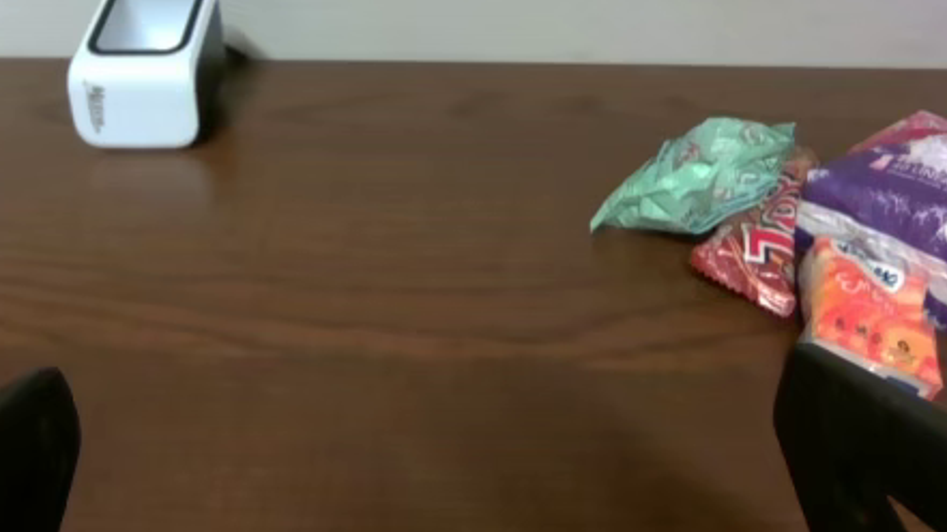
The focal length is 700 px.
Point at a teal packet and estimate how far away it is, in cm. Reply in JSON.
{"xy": [709, 176], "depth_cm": 37.2}
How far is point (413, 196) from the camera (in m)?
0.439
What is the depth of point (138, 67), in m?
0.465
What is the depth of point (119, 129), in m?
0.482
